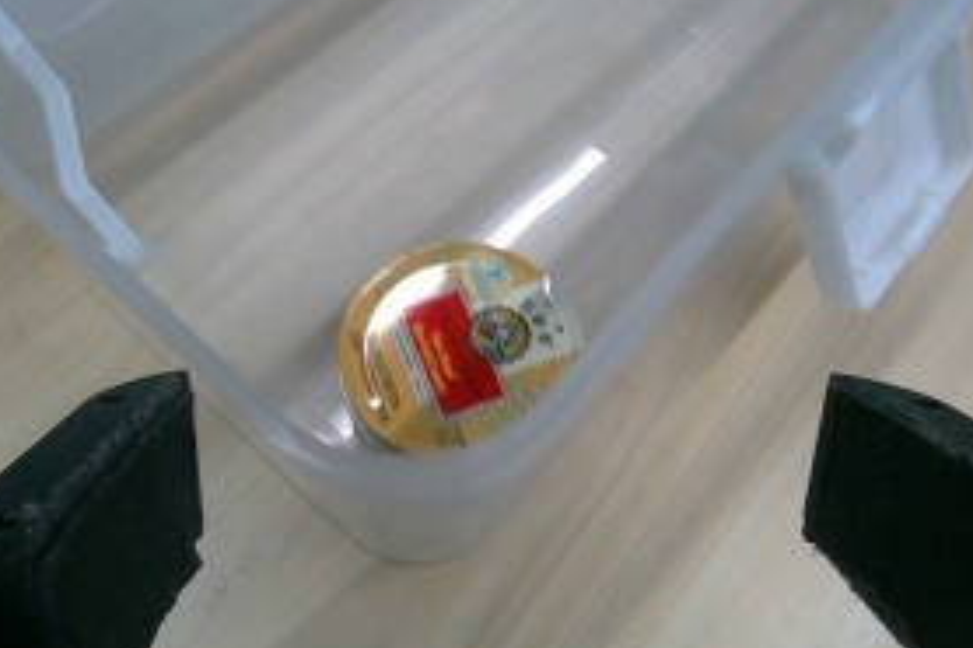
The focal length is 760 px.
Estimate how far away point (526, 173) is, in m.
0.28
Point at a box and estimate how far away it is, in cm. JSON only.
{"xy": [260, 113], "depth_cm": 28.6}
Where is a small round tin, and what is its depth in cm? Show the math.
Pixel: (460, 334)
Edge pixels: (355, 414), (542, 273)
Size in the image = sqrt((542 - 355)**2 + (414 - 273)**2) = 234 px
Real size ~ 6.9 cm
Depth = focal length * real size / size in the image = 760 * 6.9 / 234 = 22.4 cm
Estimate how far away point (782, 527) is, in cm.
22.0
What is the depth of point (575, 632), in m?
0.21
